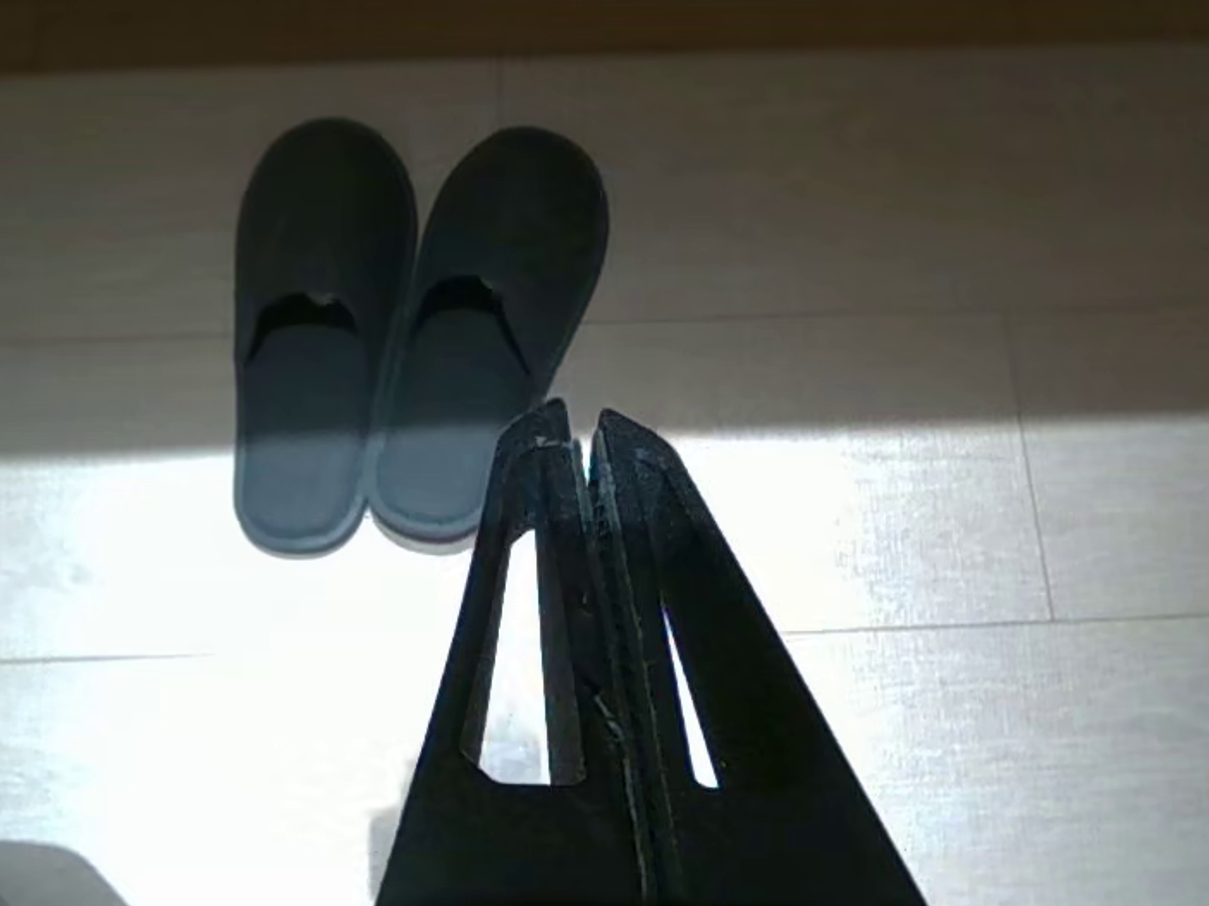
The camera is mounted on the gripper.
1. I'd like to know the width of the slipper at [327, 210].
about 9.1 centimetres
2. length the slipper at [327, 210] please
about 27.0 centimetres
3. Depth to the slipper at [327, 210], please.
about 66.0 centimetres
